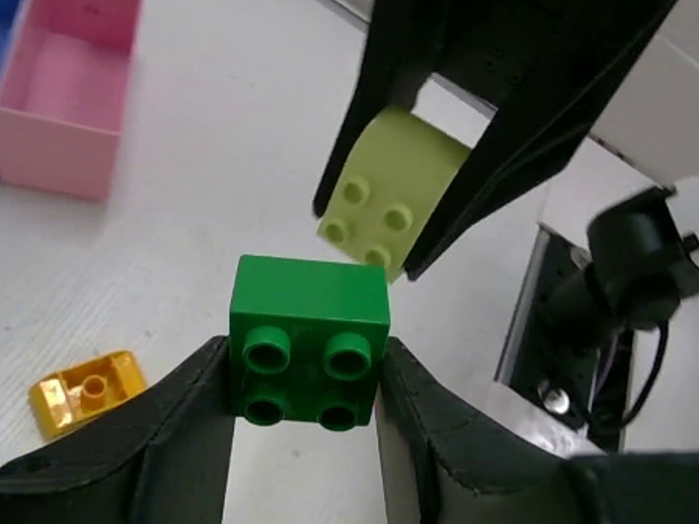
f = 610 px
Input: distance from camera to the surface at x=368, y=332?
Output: about 12.0 centimetres
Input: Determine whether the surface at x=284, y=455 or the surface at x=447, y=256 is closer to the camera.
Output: the surface at x=284, y=455
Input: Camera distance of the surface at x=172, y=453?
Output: about 8.5 centimetres
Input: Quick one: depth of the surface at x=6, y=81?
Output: about 36.7 centimetres
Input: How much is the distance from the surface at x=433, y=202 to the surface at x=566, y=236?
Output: about 48.0 centimetres
